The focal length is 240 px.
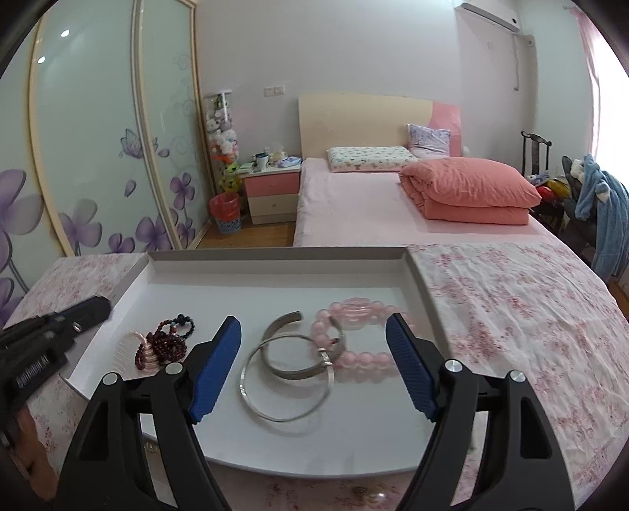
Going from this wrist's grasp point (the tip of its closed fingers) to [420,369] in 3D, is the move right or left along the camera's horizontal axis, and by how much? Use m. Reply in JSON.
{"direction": "right", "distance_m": 0.036}

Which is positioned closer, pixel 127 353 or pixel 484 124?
pixel 127 353

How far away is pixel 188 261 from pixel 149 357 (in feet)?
0.438

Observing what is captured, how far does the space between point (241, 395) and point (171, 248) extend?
1.632 m

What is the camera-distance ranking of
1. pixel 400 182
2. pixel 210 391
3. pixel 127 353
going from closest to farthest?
pixel 210 391 < pixel 127 353 < pixel 400 182

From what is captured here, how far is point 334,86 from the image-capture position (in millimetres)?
1669

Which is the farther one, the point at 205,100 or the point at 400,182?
the point at 205,100

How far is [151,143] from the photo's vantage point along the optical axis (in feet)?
3.702

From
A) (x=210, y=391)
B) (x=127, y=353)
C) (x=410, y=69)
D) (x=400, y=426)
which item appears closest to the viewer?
(x=210, y=391)

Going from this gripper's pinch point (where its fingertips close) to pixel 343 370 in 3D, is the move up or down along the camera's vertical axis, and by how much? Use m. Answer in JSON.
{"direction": "down", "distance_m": 0.050}

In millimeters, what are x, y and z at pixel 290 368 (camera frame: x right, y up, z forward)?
(-18, -87, 171)

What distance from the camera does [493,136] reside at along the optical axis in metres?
1.780

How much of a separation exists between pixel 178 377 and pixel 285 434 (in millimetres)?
102

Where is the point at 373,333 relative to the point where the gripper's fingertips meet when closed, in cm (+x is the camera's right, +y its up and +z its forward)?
(4.9, -2.9, 6.4)

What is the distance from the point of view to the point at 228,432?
12.6 cm

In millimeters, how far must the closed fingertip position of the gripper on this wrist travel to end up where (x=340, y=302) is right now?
93

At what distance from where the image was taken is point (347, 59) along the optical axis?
1.523 m

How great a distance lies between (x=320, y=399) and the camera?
0.486ft

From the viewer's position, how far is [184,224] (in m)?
1.616

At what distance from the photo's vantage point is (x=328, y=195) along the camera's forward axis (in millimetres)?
1268

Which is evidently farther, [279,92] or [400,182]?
[279,92]

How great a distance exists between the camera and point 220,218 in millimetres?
1824

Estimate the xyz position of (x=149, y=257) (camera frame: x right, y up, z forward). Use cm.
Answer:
(-21.8, -0.3, 26.9)

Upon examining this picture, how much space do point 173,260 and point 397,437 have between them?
0.298 meters

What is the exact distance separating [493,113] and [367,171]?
171.3 cm

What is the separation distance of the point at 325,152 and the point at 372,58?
0.987 metres

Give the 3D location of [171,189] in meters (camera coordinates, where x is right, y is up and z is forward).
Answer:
(-0.987, 0.459, 1.436)
